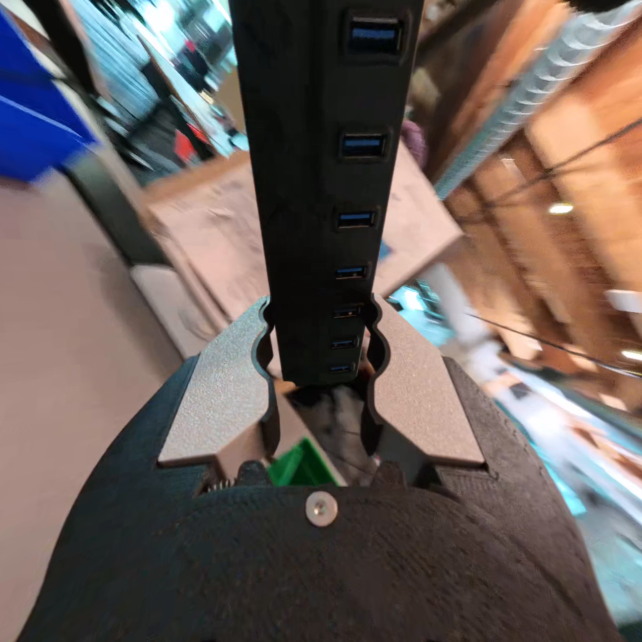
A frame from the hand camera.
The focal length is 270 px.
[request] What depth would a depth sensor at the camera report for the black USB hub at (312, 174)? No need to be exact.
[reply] The black USB hub at (312, 174) sits about 9 cm away.
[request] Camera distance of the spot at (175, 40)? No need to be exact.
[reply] I'd estimate 326 cm.
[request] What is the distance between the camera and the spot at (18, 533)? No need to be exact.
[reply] About 18 cm.
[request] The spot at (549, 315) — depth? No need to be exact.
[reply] It's about 493 cm away.
